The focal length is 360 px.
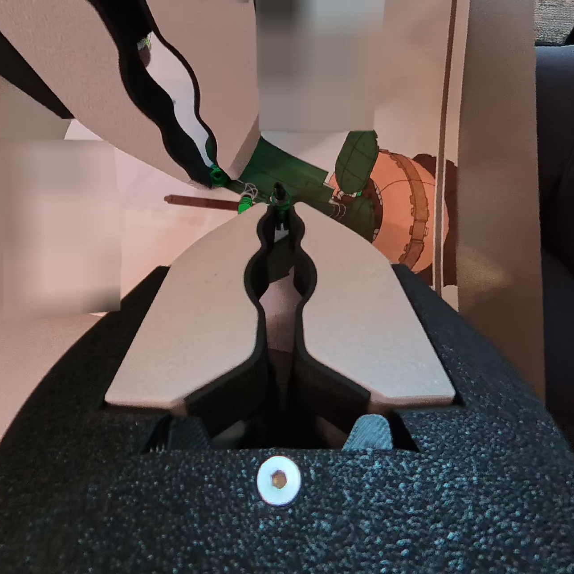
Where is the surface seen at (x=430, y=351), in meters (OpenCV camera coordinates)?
(0.029, 0.012, 0.075)

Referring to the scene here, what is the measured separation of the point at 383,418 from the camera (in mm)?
65

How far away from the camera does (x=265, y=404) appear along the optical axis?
0.467ft

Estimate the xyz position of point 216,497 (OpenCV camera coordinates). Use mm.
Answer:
(-10, 27, 53)

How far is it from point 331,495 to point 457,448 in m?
0.023

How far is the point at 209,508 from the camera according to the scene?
0.052m

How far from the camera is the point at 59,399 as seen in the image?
6.8cm

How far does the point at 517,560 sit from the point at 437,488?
0.033ft

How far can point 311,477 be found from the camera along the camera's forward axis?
0.055 meters

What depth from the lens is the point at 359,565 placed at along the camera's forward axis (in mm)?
48

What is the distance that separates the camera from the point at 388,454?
0.188ft

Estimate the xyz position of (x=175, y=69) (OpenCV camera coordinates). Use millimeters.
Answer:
(-55, -107, 159)

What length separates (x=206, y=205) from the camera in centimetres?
15.2

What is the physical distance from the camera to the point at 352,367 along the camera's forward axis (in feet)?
0.239
